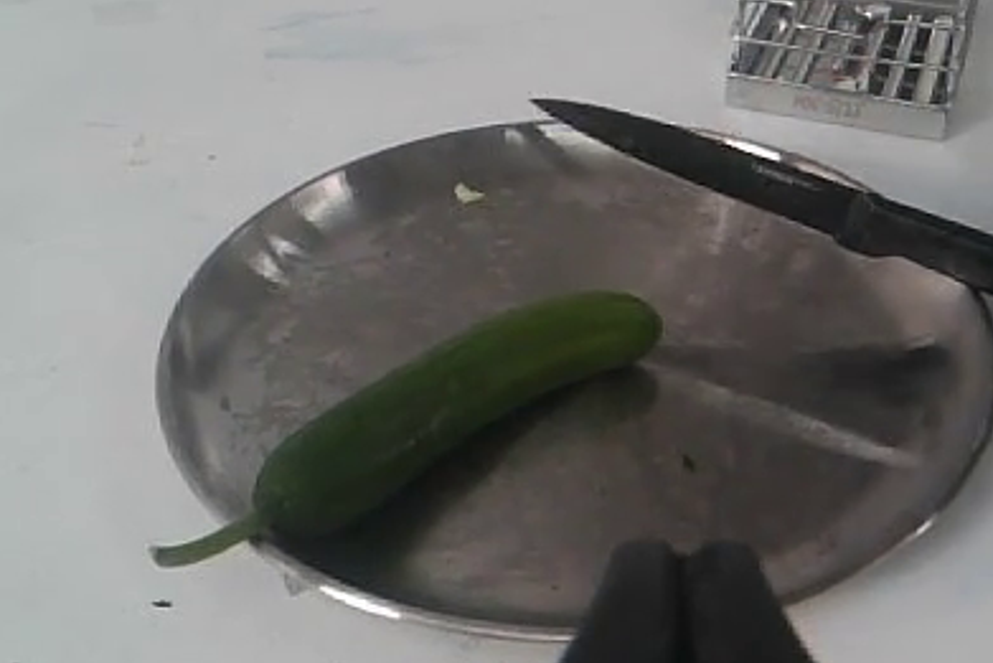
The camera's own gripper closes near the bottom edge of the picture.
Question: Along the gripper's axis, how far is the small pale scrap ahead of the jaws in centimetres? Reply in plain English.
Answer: The fingertips would draw even with the small pale scrap after a forward move of 34.1 cm.

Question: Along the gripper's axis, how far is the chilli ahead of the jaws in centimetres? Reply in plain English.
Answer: The fingertips would draw even with the chilli after a forward move of 22.1 cm.

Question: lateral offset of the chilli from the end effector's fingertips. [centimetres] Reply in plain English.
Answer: Lining my fingers up with the chilli takes a sideways move of 6.2 cm to the left.

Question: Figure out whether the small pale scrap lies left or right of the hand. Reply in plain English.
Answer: In this image, the small pale scrap sits on the gripper's left.

